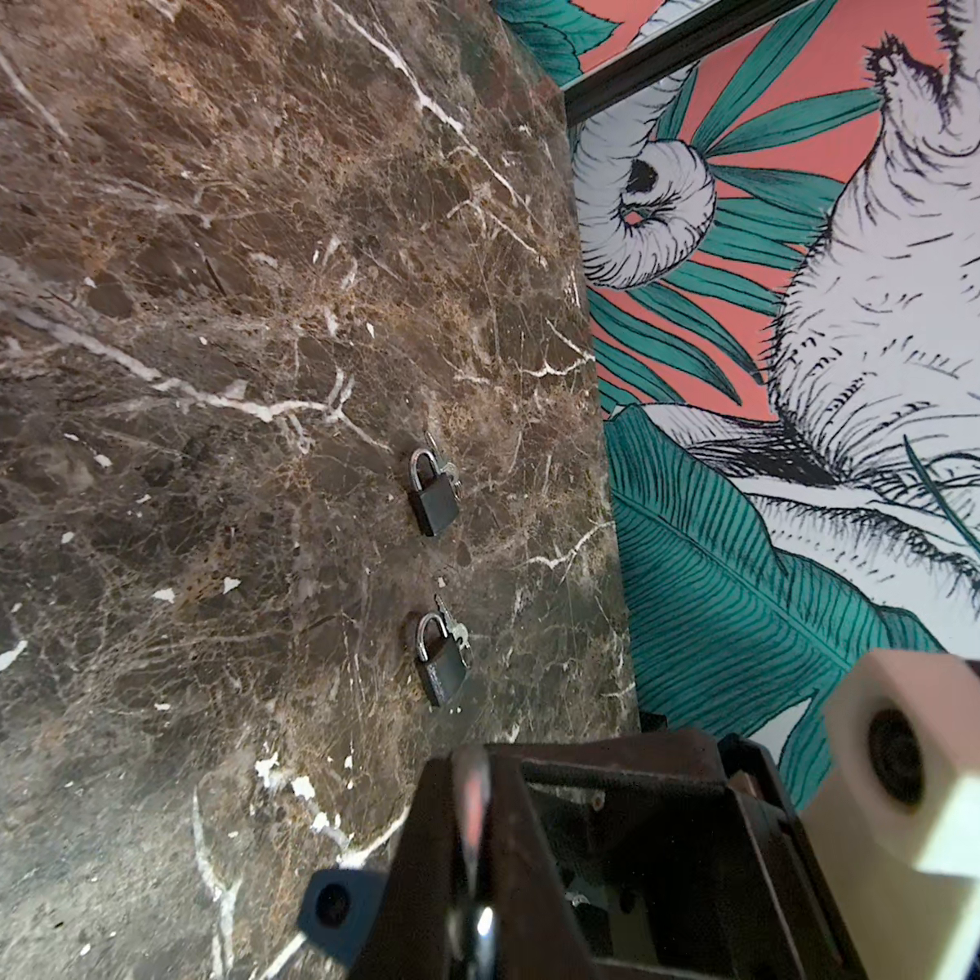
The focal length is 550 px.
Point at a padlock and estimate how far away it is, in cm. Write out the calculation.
Pixel: (435, 501)
Opposite edges: (417, 449), (444, 530)
Apparent span = √((444 − 417)² + (530 − 449)²) = 85 px
True span ≈ 5.2 cm
Depth = focal length × true span ÷ apparent span = 550 × 5.2 ÷ 85 = 33.6 cm
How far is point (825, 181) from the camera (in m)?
0.560
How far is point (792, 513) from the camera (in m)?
0.585
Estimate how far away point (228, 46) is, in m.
0.276
